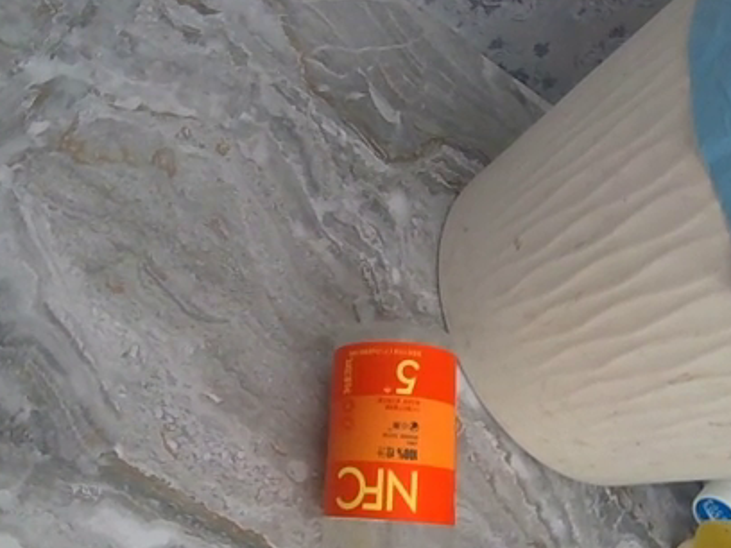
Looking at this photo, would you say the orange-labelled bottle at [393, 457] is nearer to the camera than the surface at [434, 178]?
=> yep
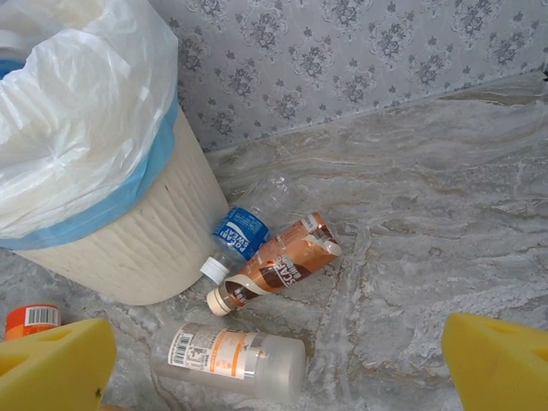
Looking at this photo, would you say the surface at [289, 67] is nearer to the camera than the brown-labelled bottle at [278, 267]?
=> nope
